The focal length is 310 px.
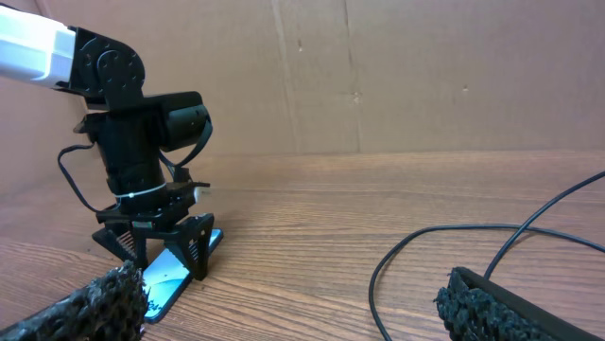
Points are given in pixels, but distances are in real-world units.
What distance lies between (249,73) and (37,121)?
662 millimetres

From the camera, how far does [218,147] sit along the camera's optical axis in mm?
787

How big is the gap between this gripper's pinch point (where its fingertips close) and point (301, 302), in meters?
0.250

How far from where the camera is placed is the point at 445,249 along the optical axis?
351 mm

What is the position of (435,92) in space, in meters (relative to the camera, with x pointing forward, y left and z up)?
(0.543, -0.241, 0.136)

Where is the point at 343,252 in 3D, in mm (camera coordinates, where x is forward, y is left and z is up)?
(380, -54, -103)

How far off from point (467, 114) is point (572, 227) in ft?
0.829

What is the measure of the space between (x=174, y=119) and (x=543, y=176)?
1.680ft

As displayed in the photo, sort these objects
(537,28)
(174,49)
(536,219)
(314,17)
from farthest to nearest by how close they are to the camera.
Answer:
(174,49)
(314,17)
(537,28)
(536,219)

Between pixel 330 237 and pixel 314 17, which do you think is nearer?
pixel 330 237

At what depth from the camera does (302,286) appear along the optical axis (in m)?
0.342

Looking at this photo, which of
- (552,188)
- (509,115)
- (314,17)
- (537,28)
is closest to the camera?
(552,188)

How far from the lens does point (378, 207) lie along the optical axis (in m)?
0.451

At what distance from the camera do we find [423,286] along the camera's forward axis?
1.018ft

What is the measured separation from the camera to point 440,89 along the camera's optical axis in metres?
0.538

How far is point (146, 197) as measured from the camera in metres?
0.342

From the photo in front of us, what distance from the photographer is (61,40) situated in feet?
0.868

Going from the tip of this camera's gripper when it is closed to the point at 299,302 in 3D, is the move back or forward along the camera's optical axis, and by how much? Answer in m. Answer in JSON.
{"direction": "forward", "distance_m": 0.227}

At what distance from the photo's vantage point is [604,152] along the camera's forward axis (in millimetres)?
468

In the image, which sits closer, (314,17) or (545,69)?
(545,69)

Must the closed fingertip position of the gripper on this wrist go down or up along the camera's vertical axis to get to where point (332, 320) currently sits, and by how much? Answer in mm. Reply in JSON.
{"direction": "down", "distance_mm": 111}

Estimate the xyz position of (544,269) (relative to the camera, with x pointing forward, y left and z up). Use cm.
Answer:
(30.1, -24.3, -9.9)

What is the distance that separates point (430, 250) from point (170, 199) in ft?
1.018

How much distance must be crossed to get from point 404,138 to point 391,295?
362 mm

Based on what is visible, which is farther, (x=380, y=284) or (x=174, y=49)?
(x=174, y=49)

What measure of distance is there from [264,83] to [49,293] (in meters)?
0.506

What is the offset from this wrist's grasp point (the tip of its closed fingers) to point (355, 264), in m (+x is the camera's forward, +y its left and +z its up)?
(0.261, -0.065, -0.076)
